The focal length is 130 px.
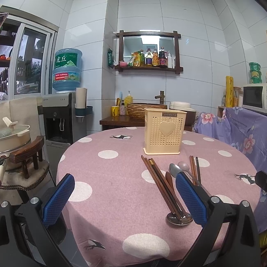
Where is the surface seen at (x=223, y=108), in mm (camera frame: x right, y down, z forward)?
(1024, -294, 1144)

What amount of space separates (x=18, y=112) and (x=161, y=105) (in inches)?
46.21

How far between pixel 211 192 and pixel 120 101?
1329mm

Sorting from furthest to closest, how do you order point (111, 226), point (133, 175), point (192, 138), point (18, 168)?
point (192, 138), point (18, 168), point (133, 175), point (111, 226)

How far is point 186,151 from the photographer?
47.0cm

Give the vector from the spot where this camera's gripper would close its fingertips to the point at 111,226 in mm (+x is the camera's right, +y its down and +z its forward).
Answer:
(-24, 109, 29)

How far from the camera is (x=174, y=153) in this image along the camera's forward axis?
44.0cm

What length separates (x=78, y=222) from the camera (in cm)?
16.0

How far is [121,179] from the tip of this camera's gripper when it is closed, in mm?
179

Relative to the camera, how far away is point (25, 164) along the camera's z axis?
0.36 metres

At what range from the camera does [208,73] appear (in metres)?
1.20

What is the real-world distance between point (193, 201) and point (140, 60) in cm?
143.6

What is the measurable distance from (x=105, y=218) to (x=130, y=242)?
6.3 cm

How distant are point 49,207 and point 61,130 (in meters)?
1.04

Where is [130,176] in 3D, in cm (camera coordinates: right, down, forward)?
(-0.7, 10.8, 30.5)

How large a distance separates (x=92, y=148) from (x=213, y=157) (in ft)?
1.56

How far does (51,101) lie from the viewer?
846 mm

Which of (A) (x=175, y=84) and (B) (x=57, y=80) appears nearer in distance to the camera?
(B) (x=57, y=80)

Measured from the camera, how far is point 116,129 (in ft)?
2.46

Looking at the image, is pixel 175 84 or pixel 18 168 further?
pixel 175 84

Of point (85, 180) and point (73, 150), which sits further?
point (73, 150)

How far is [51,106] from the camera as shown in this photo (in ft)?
2.81

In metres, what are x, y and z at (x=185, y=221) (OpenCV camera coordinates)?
(0.090, 0.143, 0.158)

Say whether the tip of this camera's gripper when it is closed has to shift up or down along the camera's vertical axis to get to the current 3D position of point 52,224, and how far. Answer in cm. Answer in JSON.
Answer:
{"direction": "down", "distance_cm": 2.0}

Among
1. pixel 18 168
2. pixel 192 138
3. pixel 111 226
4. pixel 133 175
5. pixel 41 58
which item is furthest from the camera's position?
pixel 41 58

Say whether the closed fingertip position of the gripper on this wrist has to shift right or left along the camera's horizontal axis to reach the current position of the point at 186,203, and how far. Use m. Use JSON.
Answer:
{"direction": "right", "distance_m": 0.052}

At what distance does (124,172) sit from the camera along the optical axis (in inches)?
12.57
